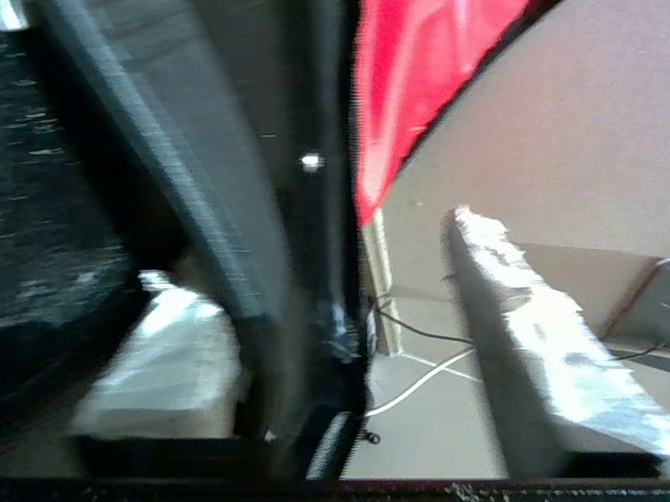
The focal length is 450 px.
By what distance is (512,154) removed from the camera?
402 mm

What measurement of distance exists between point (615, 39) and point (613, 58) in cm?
1.3

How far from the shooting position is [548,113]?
353 mm

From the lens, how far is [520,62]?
0.331 meters

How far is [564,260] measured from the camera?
479mm

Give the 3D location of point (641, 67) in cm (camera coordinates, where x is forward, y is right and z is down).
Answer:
(29.5, 19.4, -11.6)

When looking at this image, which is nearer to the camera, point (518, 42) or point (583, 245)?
point (518, 42)

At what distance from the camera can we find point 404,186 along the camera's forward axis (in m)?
0.511

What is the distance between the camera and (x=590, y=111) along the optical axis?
335mm

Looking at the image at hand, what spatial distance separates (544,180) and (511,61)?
0.393 feet

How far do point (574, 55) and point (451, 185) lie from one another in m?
0.180

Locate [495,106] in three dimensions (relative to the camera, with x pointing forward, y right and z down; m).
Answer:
(0.371, 0.129, -0.117)

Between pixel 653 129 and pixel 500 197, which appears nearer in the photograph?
pixel 653 129

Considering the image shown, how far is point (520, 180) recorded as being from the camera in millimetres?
421

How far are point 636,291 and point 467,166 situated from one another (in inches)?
8.28

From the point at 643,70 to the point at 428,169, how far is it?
20.3cm

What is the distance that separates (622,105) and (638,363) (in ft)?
1.222

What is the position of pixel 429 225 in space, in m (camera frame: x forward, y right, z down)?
(0.547, 0.112, -0.030)

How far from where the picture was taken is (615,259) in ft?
1.444

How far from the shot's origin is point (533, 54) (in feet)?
1.058
